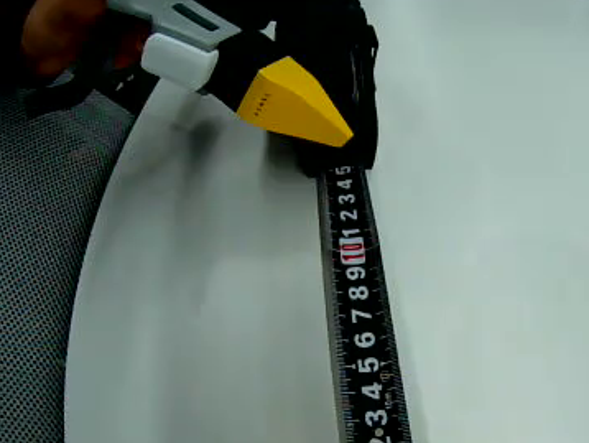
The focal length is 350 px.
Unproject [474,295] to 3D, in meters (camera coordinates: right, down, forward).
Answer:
(0.078, 0.031, 0.134)

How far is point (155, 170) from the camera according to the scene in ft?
0.829

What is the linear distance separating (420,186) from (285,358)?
0.358 ft

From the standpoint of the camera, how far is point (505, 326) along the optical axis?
122 mm

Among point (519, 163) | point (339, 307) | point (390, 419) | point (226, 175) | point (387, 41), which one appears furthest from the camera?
point (387, 41)

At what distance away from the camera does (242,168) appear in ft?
0.724

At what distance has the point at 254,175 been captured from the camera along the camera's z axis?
0.214m

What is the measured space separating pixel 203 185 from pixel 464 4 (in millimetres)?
318

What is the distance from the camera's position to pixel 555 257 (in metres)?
0.131

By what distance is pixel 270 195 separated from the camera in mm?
200

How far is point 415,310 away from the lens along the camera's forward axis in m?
0.138

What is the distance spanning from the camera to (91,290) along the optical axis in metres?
0.207

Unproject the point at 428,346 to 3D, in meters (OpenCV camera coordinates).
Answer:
(0.054, 0.051, 0.128)

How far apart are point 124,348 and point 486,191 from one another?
0.706ft

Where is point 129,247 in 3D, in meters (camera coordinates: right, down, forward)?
(-0.111, 0.011, 0.215)

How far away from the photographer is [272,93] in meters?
0.143

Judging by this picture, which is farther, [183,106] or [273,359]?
[183,106]

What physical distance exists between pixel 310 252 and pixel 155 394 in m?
0.108

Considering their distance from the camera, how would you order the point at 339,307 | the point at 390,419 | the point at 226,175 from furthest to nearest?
the point at 226,175 → the point at 339,307 → the point at 390,419

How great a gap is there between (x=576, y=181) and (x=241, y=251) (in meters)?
0.191

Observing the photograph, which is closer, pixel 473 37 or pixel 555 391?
pixel 555 391

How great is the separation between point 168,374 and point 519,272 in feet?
0.584

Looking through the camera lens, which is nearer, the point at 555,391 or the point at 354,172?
the point at 555,391
